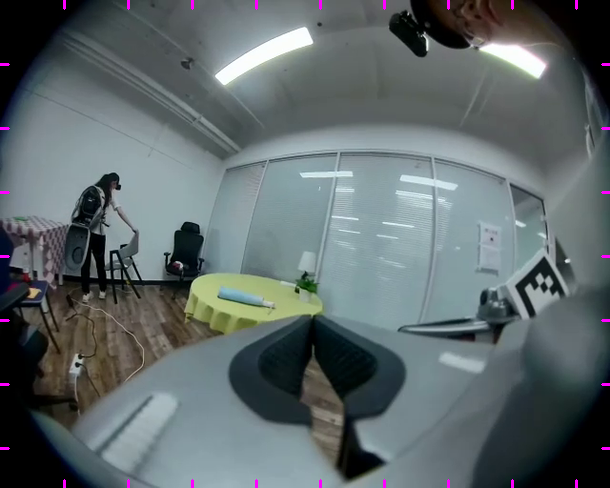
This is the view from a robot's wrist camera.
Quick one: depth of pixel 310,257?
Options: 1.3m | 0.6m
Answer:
1.3m
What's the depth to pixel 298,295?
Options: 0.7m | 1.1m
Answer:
1.1m
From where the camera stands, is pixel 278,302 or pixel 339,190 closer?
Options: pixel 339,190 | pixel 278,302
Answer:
pixel 278,302
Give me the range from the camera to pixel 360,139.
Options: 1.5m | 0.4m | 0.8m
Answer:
1.5m
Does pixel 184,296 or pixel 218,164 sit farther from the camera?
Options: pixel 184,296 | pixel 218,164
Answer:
pixel 218,164
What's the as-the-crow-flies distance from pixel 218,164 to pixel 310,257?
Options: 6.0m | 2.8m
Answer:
2.8m
